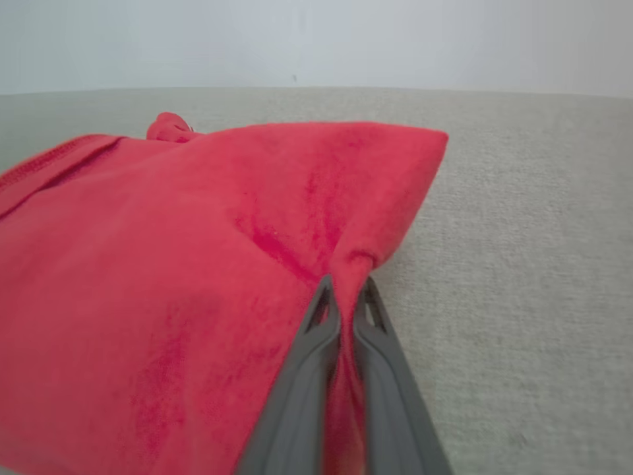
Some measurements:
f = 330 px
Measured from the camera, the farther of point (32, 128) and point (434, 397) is point (32, 128).
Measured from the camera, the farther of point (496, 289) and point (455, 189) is point (455, 189).
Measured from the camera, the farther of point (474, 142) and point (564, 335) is point (474, 142).
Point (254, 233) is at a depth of 13.6 centimetres.
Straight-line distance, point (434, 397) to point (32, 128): 39.3 centimetres.
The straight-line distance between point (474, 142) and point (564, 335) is 15.0 centimetres.
